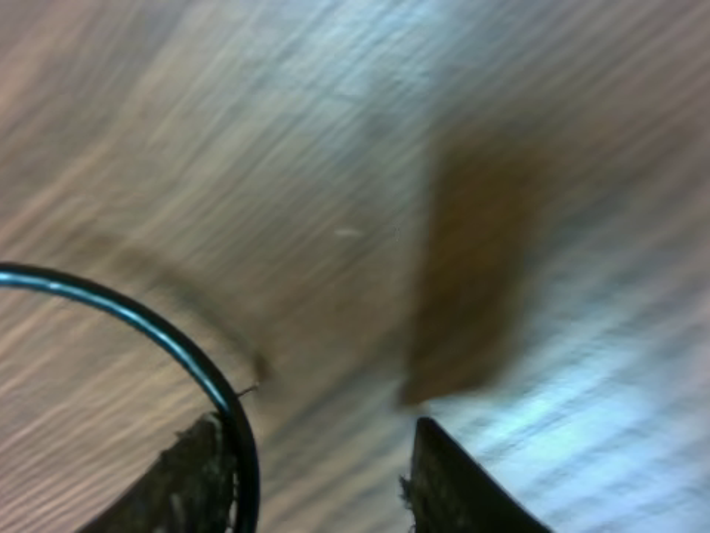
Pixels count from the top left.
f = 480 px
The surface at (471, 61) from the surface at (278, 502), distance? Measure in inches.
4.5 in

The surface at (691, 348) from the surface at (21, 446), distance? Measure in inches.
6.9 in

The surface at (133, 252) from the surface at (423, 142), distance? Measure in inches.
2.8 in

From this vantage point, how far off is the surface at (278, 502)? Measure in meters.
0.127 m

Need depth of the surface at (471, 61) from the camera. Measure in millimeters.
90 mm

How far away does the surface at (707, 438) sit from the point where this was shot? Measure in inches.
4.1 in

